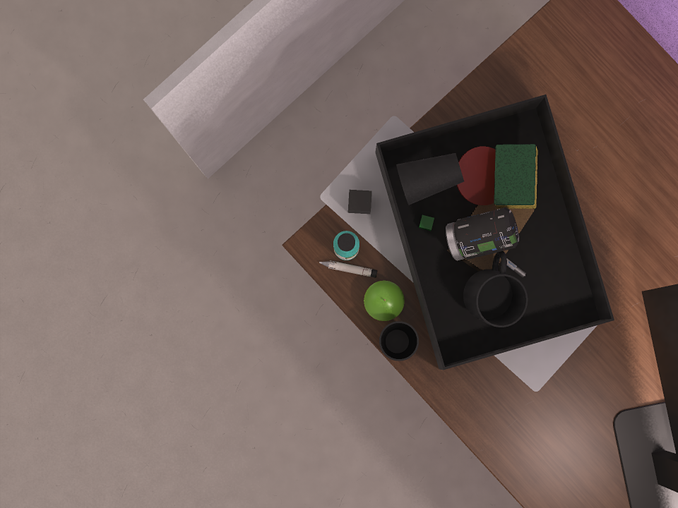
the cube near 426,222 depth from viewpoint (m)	2.65
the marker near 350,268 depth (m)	2.66
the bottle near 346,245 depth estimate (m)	2.53
